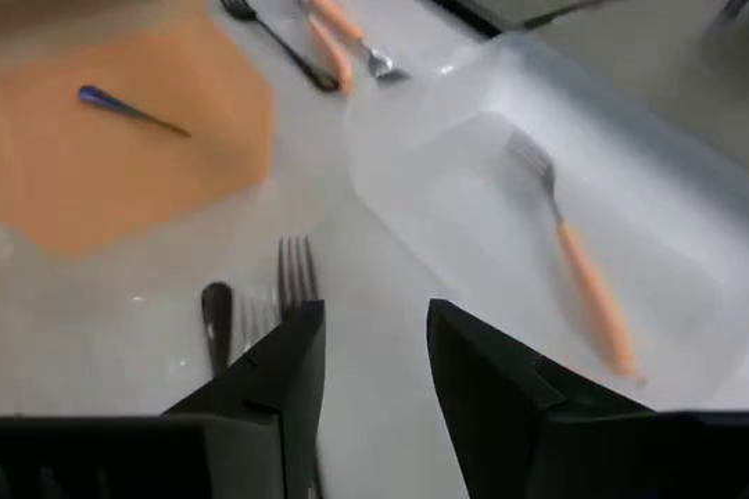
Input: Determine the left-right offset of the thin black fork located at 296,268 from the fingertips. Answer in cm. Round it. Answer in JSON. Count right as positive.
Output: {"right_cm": -4}
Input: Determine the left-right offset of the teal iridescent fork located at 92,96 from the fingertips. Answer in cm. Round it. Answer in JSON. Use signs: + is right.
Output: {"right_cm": -23}
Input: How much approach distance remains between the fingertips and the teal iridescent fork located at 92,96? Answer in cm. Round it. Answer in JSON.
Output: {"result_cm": 31}
